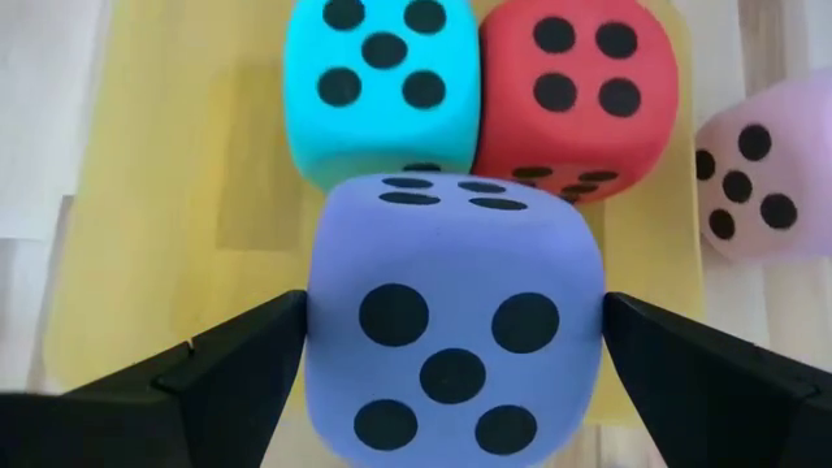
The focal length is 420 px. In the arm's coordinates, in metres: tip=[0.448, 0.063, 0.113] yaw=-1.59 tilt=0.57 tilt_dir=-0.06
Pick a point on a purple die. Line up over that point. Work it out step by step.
Purple die: pixel (458, 272)
Going straight down, the gripper lands at: (458, 306)
Gap right in the image ≈ -0.001 m
Gap up in the image ≈ 0.008 m
Image right, in the arm's axes = (cos(yaw), sin(yaw)) = (cos(-1.59), sin(-1.59)) = (-0.019, -1.000)
Image up, in the arm's axes = (-sin(yaw), cos(yaw)) = (1.000, -0.019)
Move = gap right × image right + gap up × image up = -0.001 × (-0.019, -1.000) + 0.008 × (1.000, -0.019) = (0.008, 0.001) m
Goal = tip + move = (0.448, 0.063) + (0.008, 0.001) = (0.456, 0.064) m
Length of the move = √(0.008² + 0.001²) = 0.008 m
Already lined up (within 0.02 m)? 0.008 < 0.02, so yes
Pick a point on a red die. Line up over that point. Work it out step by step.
Red die: pixel (579, 60)
Going straight down, the gripper lands at: (458, 306)
Gap right in the image ≈ 0.054 m
Gap up in the image ≈ 0.098 m
Image right, in the arm's axes = (cos(yaw), sin(yaw)) = (cos(-1.59), sin(-1.59)) = (-0.019, -1.000)
Image up, in the arm's axes = (-sin(yaw), cos(yaw)) = (1.000, -0.019)
Move = gap right × image right + gap up × image up = 0.054 × (-0.019, -1.000) + 0.098 × (1.000, -0.019) = (0.097, -0.056) m
Goal = tip + move = (0.448, 0.063) + (0.097, -0.056) = (0.545, 0.007) m
Length of the move = √(0.097² + (-0.056)²) = 0.112 m
Already lined up (within 0.02 m)? 0.112 ≥ 0.02, so no
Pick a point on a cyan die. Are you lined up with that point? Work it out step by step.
Cyan die: pixel (380, 53)
Going straight down, the gripper lands at: (458, 306)
Gap right in the image ≈ -0.025 m
Gap up in the image ≈ 0.098 m
Image right, in the arm's axes = (cos(yaw), sin(yaw)) = (cos(-1.59), sin(-1.59)) = (-0.019, -1.000)
Image up, in the arm's axes = (-sin(yaw), cos(yaw)) = (1.000, -0.019)
Move = gap right × image right + gap up × image up = -0.025 × (-0.019, -1.000) + 0.098 × (1.000, -0.019) = (0.098, 0.023) m
Goal = tip + move = (0.448, 0.063) + (0.098, 0.023) = (0.546, 0.086) m
Length of the move = √(0.098² + 0.023²) = 0.101 m
Lined up (within 0.02 m)? 0.101 ≥ 0.02, so no
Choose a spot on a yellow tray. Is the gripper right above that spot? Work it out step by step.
Yellow tray: pixel (195, 212)
Going straight down, the gripper lands at: (458, 306)
Gap right in the image ≈ -0.130 m
Gap up in the image ≈ 0.056 m
Image right, in the arm's axes = (cos(yaw), sin(yaw)) = (cos(-1.59), sin(-1.59)) = (-0.019, -1.000)
Image up, in the arm's axes = (-sin(yaw), cos(yaw)) = (1.000, -0.019)
Move = gap right × image right + gap up × image up = -0.130 × (-0.019, -1.000) + 0.056 × (1.000, -0.019) = (0.058, 0.129) m
Goal = tip + move = (0.448, 0.063) + (0.058, 0.129) = (0.506, 0.192) m
Length of the move = √(0.058² + 0.129²) = 0.141 m
Lined up (within 0.02 m)? 0.141 ≥ 0.02, so no
